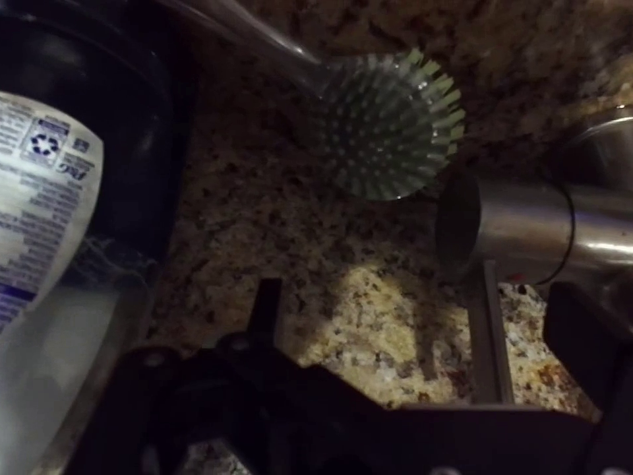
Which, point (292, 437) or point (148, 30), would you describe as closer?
point (292, 437)

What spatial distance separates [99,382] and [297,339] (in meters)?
0.08

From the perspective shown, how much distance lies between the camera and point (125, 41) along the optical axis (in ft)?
0.54

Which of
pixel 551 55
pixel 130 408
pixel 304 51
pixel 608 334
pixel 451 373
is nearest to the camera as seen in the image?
pixel 130 408

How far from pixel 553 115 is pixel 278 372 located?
0.20 metres

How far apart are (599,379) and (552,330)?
28 millimetres

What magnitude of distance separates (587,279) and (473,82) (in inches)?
3.91

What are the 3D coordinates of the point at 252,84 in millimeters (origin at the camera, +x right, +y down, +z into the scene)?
(-29, -70, 223)

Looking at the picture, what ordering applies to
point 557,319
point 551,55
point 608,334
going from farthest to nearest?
1. point 551,55
2. point 557,319
3. point 608,334

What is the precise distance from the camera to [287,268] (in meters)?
0.23

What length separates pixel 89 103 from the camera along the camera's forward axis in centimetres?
15.4

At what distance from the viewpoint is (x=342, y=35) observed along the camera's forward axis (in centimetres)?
20.0

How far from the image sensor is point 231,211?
24.4 cm

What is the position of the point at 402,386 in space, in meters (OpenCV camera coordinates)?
(0.039, 0.068, 0.218)

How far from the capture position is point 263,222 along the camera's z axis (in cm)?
24.5

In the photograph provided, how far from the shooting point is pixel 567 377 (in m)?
0.24

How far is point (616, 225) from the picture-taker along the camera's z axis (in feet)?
0.64

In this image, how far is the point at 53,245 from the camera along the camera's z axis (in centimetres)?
13.5

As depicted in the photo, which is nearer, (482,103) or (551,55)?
(551,55)

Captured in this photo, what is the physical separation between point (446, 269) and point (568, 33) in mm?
109

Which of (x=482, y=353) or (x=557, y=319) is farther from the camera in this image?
(x=482, y=353)

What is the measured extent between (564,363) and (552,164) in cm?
14.1

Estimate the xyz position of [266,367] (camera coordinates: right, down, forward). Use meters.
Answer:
(-0.011, 0.028, 0.105)
